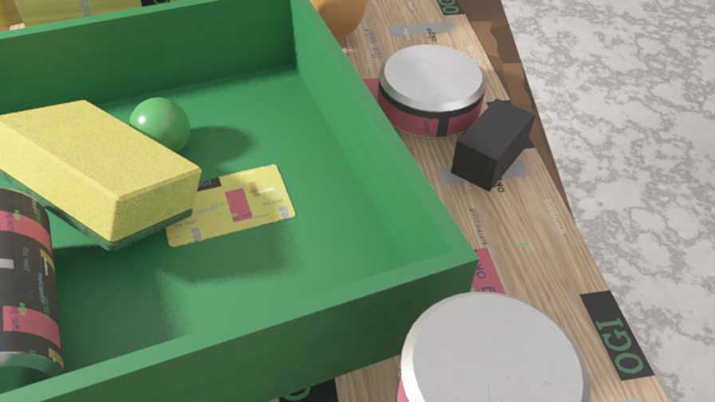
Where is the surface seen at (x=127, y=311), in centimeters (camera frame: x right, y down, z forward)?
(-13.9, 6.7, 38.1)

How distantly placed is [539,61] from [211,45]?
1462mm

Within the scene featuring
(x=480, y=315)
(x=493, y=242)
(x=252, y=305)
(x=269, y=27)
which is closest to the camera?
(x=480, y=315)

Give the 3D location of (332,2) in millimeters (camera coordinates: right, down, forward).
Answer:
(-21, -167, 533)

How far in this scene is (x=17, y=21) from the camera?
23.14 inches

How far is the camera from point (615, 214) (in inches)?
55.56

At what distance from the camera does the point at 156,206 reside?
1.279ft

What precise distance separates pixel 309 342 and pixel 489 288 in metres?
0.138

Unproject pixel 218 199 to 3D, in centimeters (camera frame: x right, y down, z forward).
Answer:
(-9.8, -0.1, 44.3)

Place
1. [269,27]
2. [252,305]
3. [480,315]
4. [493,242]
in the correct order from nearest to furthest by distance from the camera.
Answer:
[480,315] < [252,305] < [493,242] < [269,27]

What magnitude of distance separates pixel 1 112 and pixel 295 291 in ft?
0.919

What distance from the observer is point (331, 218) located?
43.5 centimetres

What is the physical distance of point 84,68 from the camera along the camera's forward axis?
48.4cm

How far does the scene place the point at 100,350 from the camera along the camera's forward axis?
0.363 meters

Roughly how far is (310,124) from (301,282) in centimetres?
15.2

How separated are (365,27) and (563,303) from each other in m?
0.331

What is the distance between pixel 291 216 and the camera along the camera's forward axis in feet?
1.425

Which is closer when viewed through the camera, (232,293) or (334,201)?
(232,293)

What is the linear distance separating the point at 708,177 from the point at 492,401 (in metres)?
1.492

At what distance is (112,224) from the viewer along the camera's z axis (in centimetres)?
36.4

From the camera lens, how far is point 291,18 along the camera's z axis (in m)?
0.520

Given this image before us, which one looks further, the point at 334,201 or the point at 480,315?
the point at 334,201

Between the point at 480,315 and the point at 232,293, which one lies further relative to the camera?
the point at 232,293
